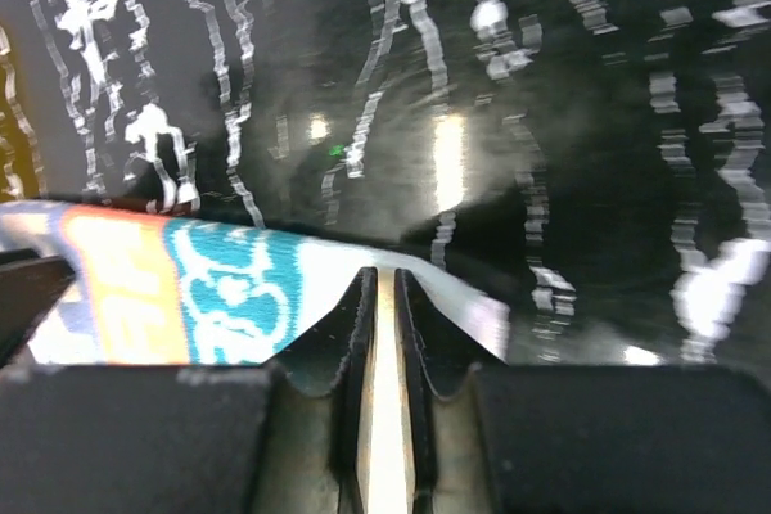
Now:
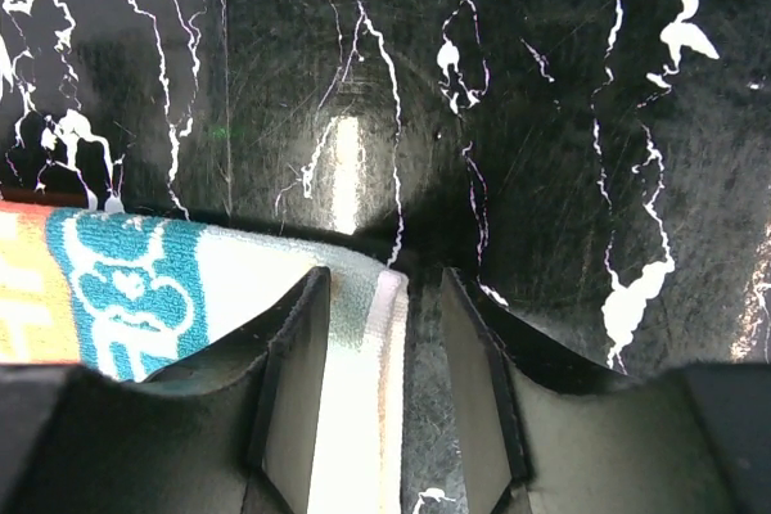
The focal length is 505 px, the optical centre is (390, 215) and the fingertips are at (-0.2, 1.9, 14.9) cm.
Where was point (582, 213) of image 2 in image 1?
[647, 184]
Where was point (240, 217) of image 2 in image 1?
[293, 203]
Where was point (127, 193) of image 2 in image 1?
[198, 180]
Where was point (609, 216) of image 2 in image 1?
[679, 185]
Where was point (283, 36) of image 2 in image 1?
[323, 14]
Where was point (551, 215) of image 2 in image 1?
[612, 187]
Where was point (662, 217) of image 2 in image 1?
[760, 184]
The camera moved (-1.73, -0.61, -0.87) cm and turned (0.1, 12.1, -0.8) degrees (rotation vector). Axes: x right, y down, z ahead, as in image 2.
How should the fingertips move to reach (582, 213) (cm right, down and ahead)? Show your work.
Same point in image 1: (647, 184)
Lens distortion: small
With the camera's turn undone = (647, 184) rotated by (-0.1, -12.1, 0.8) degrees = (524, 190)
Parallax in x = 524 − 582 = -58 px
Pixels from centre = 524 − 390 = 134 px
Depth = (focal length × move right − pixels from centre × move ahead) / parallax = (505 × (-1.73) − 134 × (-0.87)) / (-58) = (-873.65 − (-116.58)) / (-58) = -757.07 / (-58) = 13.1 cm
Right of the camera = (x − centre x) × depth / focal length = (582 − 390) × 13.1 / 505 = 5.0 cm
Down from the camera = (y − centre y) × depth / focal length = (213 − 215) × 13.1 / 505 = -0.1 cm
From the fingertips = (right, down, depth) − fingertips = (5.0, -0.1, 13.1) − (-0.2, 1.9, 14.9) = (5.2, -2.0, -1.8) cm
If I closed now, would that point be between the fingertips? no
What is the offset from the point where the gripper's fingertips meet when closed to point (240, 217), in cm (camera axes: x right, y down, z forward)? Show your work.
Same point in image 1: (293, 203)
Lens distortion: small
With the camera's turn undone = (293, 203) rotated by (-0.1, -12.1, 0.8) degrees = (176, 201)
Parallax in x = 176 − 240 = -64 px
Pixels from centre = 176 − 390 = -214 px
Depth = (focal length × move right − pixels from centre × move ahead) / parallax = (505 × (-1.73) − (-214) × (-0.87)) / (-64) = (-873.65 − 186.18) / (-64) = -1059.83 / (-64) = 16.6 cm
Right of the camera = (x − centre x) × depth / focal length = (240 − 390) × 16.6 / 505 = -4.9 cm
Down from the camera = (y − centre y) × depth / focal length = (217 − 215) × 16.6 / 505 = 0.1 cm
From the fingertips = (right, down, depth) − fingertips = (-4.9, 0.1, 16.6) − (-0.2, 1.9, 14.9) = (-4.7, -1.8, 1.7) cm
If I closed now, would that point be between the fingertips? no
